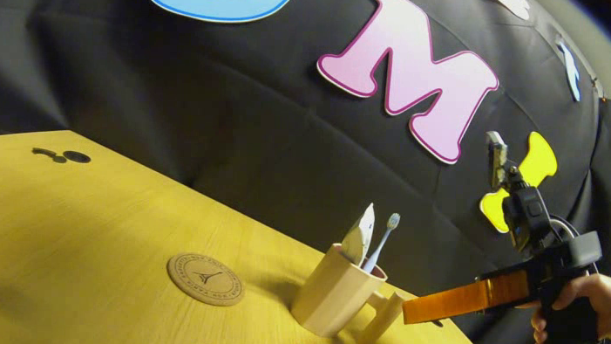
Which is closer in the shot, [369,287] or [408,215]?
[369,287]

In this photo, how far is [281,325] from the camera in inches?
9.55

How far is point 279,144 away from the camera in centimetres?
51.7

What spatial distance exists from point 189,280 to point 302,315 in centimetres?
13.1

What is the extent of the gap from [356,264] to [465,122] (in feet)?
1.528

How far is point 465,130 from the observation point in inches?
21.19

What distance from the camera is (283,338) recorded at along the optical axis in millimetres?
220

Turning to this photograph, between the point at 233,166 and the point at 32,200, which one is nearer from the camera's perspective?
the point at 32,200

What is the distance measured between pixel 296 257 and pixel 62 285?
401 millimetres

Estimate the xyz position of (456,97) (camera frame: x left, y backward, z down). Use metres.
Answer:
(-0.323, -0.519, -0.195)

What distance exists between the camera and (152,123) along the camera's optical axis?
0.484 metres

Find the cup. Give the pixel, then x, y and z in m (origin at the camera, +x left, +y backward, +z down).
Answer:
[334,299], at (-0.034, -0.259, 0.146)

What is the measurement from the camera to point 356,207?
0.573 m

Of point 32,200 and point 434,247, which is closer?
point 32,200

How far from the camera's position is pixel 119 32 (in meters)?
0.401

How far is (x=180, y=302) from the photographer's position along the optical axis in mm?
195

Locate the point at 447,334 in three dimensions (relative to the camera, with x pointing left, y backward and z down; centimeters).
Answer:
(-36.1, -49.2, 40.1)

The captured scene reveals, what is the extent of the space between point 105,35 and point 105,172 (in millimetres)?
336
